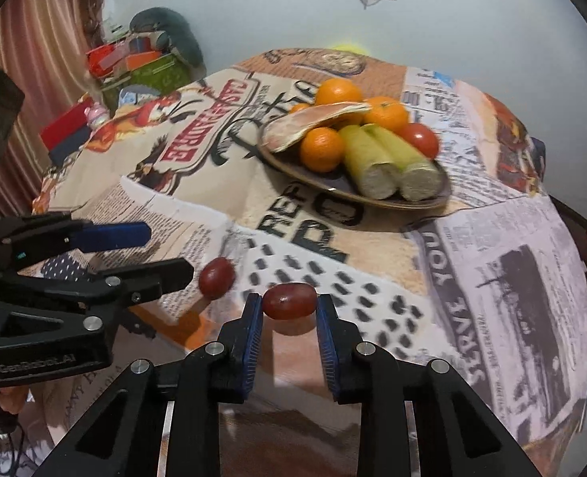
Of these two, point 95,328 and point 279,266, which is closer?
point 95,328

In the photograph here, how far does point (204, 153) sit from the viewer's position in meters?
0.236

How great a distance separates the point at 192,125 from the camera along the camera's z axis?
0.280m

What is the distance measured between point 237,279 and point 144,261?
0.251 feet

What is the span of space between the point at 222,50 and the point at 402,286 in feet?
5.126

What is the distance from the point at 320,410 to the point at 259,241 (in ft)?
0.387

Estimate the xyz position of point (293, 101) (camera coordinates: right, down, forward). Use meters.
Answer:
(0.001, -0.214, 0.345)

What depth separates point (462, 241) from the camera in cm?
17.1

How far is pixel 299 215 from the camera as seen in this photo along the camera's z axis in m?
0.188

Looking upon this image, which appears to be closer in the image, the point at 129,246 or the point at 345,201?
the point at 129,246

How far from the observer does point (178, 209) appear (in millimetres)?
195

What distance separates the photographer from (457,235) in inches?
6.86

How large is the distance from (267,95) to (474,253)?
1.204 ft

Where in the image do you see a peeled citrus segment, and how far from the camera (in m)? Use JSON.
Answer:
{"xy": [314, 121], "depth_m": 0.189}

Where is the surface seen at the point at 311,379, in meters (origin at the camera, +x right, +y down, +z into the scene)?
(0.010, 0.077, 0.120)

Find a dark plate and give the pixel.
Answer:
(330, 183)

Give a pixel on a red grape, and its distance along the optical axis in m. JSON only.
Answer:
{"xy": [290, 300], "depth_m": 0.111}

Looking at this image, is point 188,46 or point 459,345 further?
point 188,46

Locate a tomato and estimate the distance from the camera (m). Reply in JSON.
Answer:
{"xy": [421, 139], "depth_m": 0.210}

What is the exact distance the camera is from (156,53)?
38.23 inches

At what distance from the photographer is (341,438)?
101 mm
